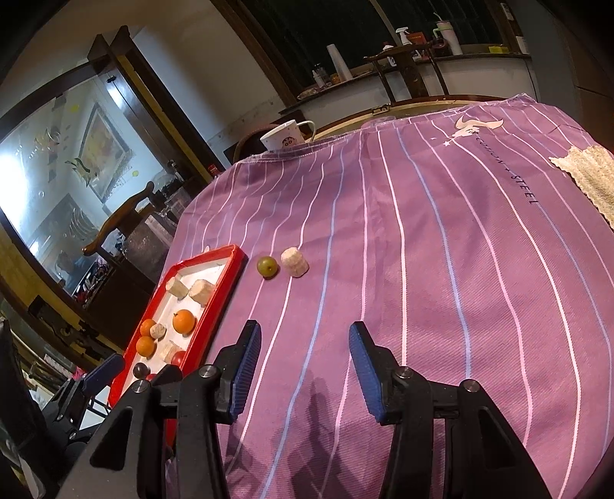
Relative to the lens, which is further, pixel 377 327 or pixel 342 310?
pixel 342 310

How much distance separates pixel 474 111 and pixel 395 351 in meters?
0.503

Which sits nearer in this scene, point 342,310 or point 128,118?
point 342,310

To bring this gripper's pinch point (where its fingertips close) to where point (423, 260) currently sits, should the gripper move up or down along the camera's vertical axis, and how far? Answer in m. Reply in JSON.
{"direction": "up", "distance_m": 0.040}

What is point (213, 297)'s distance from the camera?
0.865ft

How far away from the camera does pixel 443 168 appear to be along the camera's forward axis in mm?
259

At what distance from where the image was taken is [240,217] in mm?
437

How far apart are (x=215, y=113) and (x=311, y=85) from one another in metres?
0.806

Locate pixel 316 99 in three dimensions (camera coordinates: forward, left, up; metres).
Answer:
(1.320, -0.089, 1.125)

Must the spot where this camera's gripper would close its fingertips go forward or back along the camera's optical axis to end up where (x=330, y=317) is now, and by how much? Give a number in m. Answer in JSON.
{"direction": "forward", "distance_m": 0.072}

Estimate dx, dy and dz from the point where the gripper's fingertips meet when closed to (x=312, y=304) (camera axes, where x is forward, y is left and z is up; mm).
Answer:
(93, -8, -1)

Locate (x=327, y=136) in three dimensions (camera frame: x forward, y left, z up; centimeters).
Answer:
(64.4, -7.4, 39.3)

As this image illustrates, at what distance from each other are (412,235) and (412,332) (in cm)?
10.3

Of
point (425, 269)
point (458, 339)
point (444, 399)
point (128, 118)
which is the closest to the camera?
point (444, 399)

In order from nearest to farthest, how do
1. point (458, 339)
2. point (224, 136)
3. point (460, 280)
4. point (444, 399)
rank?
1. point (444, 399)
2. point (458, 339)
3. point (460, 280)
4. point (224, 136)

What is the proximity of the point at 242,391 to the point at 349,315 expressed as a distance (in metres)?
0.130

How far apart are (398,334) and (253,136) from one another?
1.854 m

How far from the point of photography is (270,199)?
0.438 metres

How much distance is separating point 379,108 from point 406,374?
0.891 meters

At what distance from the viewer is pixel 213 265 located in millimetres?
377

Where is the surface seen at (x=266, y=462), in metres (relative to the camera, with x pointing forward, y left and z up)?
(0.130, 0.028, -0.150)

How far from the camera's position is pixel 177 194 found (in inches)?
24.68

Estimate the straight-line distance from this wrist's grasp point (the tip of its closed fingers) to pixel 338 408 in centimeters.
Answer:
6.8

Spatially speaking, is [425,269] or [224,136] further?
[224,136]

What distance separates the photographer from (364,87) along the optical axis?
116.5cm

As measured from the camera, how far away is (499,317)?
0.121m

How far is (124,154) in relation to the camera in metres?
1.158
